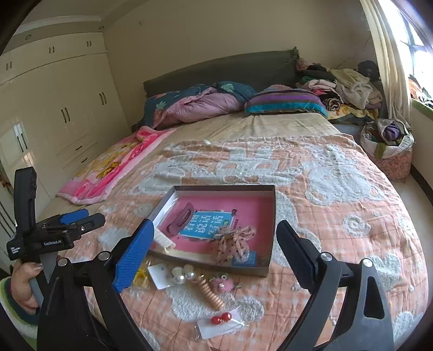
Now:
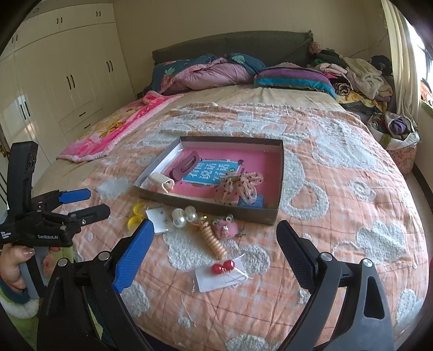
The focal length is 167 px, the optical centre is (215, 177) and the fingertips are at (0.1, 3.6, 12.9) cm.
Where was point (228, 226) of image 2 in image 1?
[224, 283]
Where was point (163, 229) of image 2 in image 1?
[165, 285]
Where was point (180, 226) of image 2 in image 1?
[180, 283]
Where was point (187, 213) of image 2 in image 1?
[185, 271]
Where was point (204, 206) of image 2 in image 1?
[201, 265]
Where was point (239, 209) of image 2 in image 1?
[233, 268]
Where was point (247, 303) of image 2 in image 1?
[244, 346]
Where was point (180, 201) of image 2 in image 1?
[179, 259]
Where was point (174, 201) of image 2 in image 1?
[173, 258]
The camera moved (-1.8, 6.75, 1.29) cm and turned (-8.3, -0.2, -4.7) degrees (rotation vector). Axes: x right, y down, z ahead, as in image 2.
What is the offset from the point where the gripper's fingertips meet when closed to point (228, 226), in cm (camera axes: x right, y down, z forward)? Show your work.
In image 1: (224, 283)
Lens distortion: too large to triangulate
Depth by eye ≈ 24.6 cm
Right of the camera ≈ 2.0 cm
Down from the camera ≈ 7.5 cm
Offset = (right, down, depth) − fingertips = (2.0, 7.5, 24.6) − (0.1, 3.6, 12.9) = (1.9, 3.9, 11.7) cm
Between the fingers? no
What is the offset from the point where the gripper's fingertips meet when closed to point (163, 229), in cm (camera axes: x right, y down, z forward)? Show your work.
In image 1: (165, 285)
Lens distortion: too large to triangulate
Depth by eye ≈ 27.2 cm
Right of the camera ≈ -9.0 cm
Down from the camera ≈ 9.1 cm
Offset = (right, down, depth) − fingertips = (-9.0, 9.1, 27.2) − (0.1, 3.6, 12.9) = (-9.1, 5.5, 14.3) cm
Between the fingers? no
